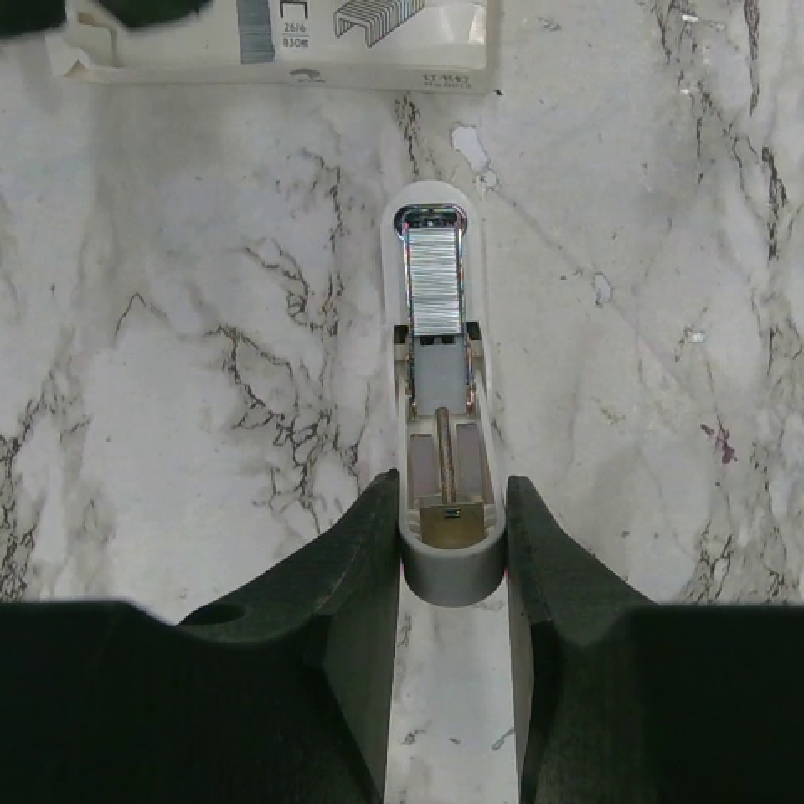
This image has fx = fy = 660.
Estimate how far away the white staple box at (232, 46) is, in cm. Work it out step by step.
True size: about 11.3 cm
Endpoints: (64, 46), (493, 46)
Size in pixels = 493 - 64 = 429 px
Depth = focal length * true size / size in pixels = 660 * 11.3 / 429 = 17.4 cm
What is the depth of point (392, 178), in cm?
18.4
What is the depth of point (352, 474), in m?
0.200
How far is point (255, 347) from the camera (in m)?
0.194
